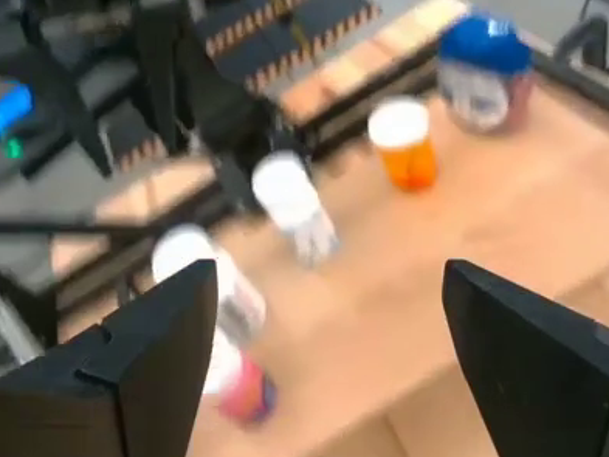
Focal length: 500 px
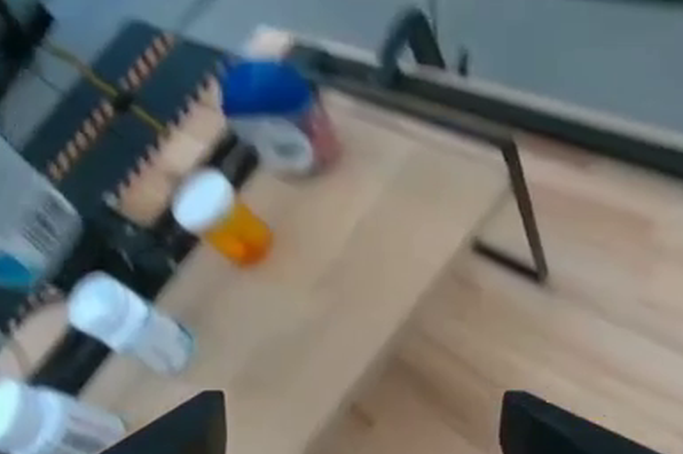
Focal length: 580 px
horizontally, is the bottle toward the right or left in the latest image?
left
